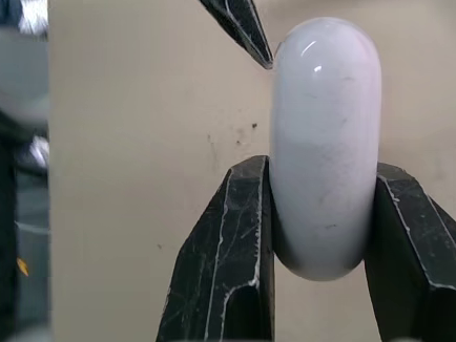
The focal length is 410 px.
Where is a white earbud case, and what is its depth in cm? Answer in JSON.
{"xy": [324, 143], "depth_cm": 7.2}
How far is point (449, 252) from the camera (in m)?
0.063
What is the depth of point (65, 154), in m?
0.165
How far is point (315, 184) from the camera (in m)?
0.072
